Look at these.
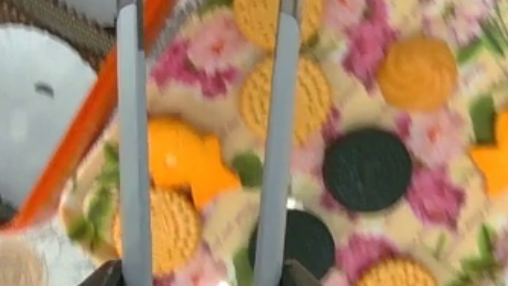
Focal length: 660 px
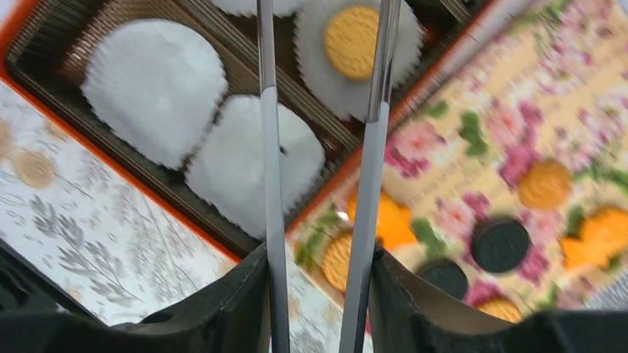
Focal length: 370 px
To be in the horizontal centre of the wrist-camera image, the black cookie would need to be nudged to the left.
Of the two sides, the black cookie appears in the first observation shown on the right.
